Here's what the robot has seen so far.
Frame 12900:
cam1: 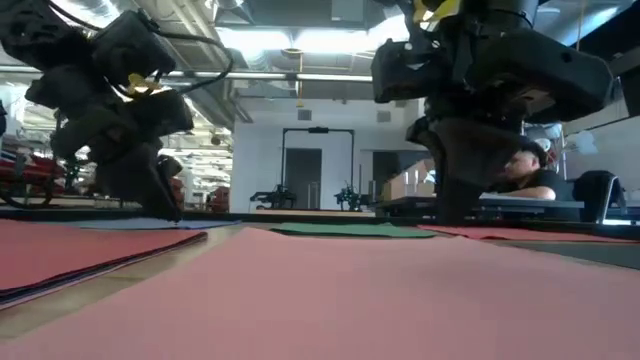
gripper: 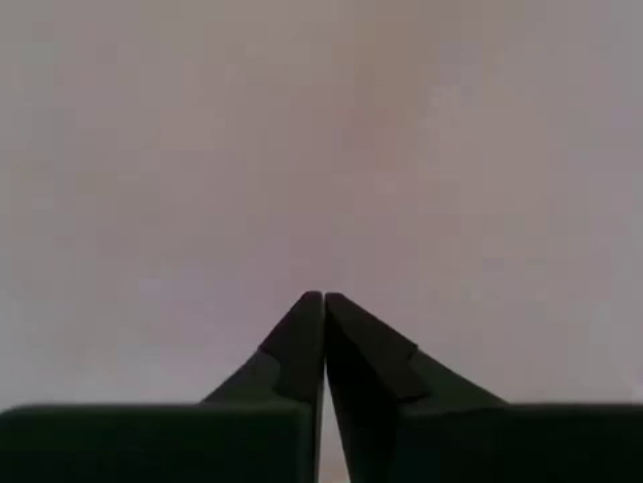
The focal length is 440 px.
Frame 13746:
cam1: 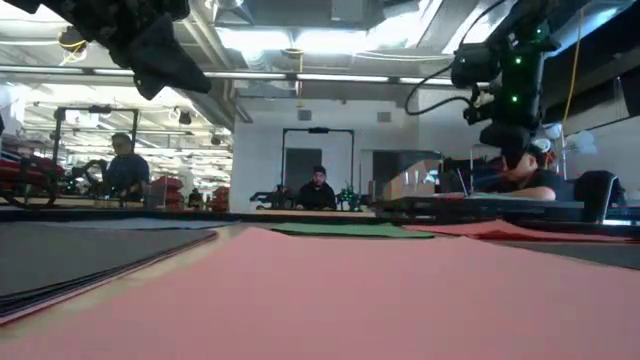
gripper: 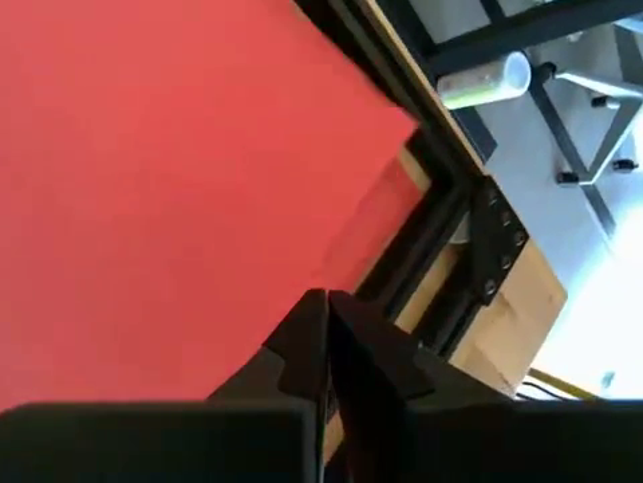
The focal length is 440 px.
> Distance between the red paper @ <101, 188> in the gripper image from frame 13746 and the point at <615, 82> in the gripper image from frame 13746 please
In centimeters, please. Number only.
142.6
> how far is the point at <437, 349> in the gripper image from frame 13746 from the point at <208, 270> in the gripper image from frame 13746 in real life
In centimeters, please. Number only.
14.2
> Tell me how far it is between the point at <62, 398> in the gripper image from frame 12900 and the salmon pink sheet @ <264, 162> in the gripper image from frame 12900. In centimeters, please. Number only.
9.4
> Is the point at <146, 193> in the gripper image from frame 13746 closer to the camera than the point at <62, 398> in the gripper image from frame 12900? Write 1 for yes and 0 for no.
0
